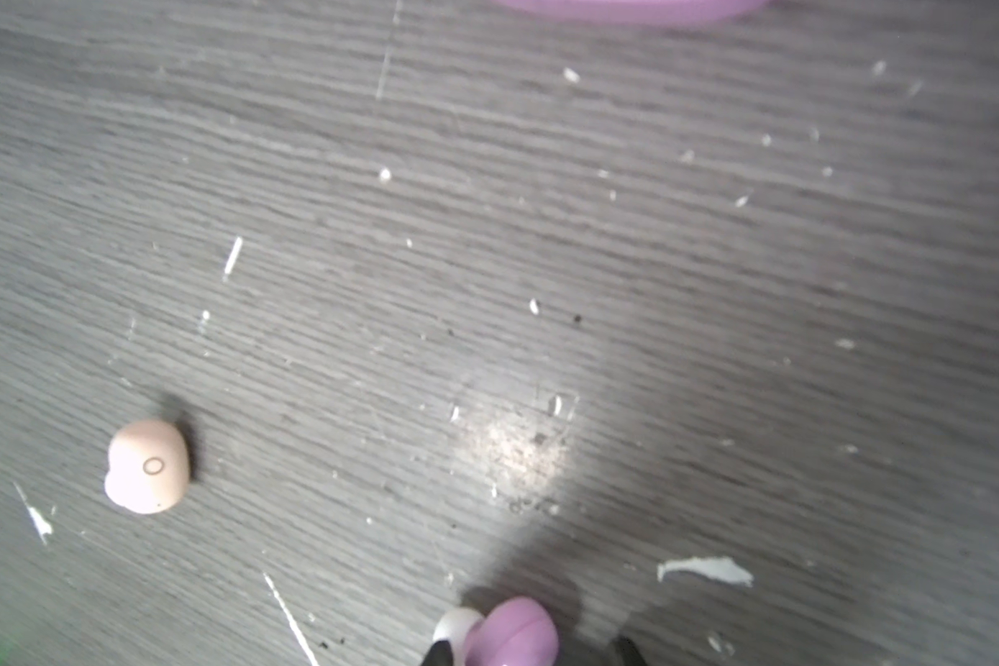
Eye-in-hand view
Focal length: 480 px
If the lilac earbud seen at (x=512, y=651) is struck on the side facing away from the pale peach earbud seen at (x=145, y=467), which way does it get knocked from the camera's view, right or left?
left
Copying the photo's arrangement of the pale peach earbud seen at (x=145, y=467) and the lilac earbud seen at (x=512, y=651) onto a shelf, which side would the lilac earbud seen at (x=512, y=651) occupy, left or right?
right
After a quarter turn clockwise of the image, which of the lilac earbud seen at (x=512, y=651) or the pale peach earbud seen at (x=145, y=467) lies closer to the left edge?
the lilac earbud
